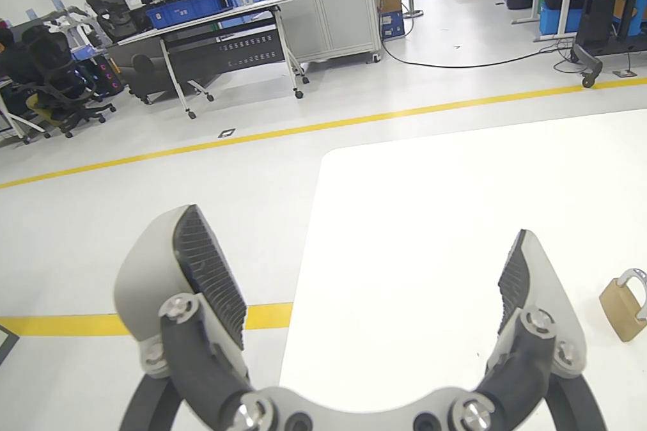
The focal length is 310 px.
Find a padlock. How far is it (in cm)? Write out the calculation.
Pixel: (626, 307)
Edges: (616, 278), (646, 326)
Size in pixels = sqrt((646 - 616)**2 + (326 - 278)**2) = 57 px
Actual size ~ 4.3 cm
Depth = focal length * actual size / size in pixels = 310 * 4.3 / 57 = 23.4 cm
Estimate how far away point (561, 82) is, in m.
2.120
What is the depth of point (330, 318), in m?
0.317
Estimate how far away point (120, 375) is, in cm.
106.7
